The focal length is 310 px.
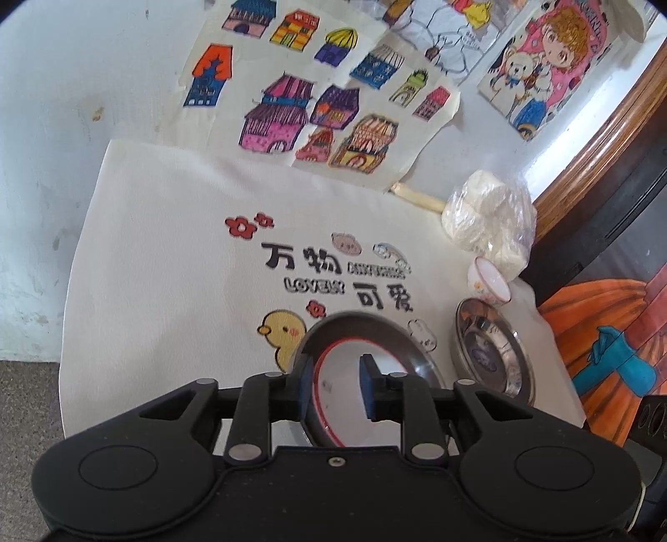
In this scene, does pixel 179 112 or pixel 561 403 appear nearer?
pixel 179 112

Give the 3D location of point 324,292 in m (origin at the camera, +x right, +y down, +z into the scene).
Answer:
(-0.011, 0.005, 0.290)

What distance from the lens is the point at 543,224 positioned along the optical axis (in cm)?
59.0

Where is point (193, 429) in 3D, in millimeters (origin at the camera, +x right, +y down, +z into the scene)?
(-35, 35, 65)

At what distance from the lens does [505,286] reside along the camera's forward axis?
0.459 metres

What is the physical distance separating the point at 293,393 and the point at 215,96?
32.8 centimetres

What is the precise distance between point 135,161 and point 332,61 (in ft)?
0.800

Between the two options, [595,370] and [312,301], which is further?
[595,370]

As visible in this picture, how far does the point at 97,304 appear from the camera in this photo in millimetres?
167

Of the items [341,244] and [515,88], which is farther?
[515,88]

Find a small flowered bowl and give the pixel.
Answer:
(488,286)

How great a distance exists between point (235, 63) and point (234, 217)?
0.172 metres

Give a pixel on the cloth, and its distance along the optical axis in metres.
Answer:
(175, 267), 0.221 metres

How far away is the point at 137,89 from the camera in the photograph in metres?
0.227

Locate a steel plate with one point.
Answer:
(374, 329)

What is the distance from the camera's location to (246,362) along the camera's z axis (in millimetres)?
208

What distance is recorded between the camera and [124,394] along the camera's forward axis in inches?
5.80

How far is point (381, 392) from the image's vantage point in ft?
0.330

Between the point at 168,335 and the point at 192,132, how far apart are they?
0.812 feet

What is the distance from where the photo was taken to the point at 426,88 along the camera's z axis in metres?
0.358
